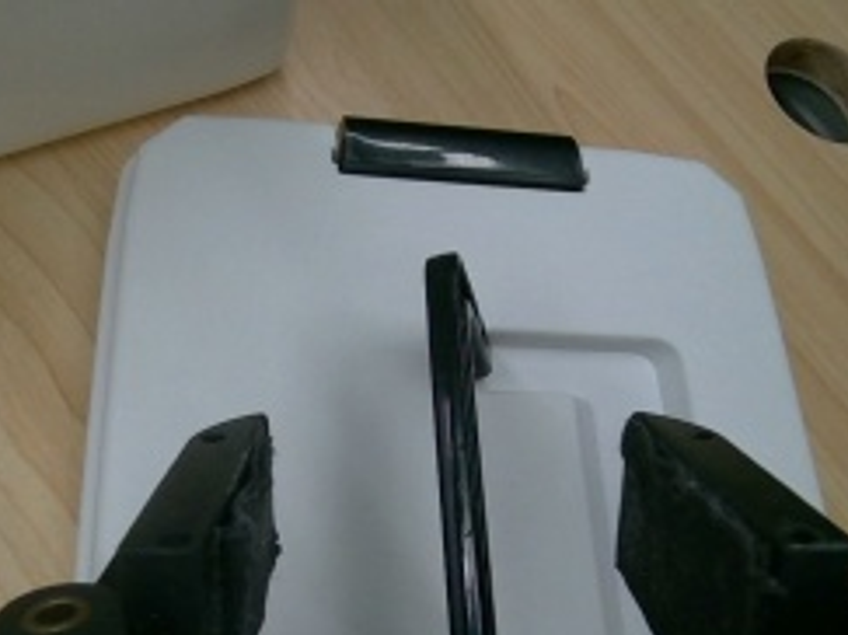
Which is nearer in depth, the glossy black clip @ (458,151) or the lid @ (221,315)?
the lid
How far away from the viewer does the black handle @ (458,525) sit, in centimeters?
13 centimeters
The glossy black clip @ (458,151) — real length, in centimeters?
7 centimeters
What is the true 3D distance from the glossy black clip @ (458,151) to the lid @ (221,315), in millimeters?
80 millimeters
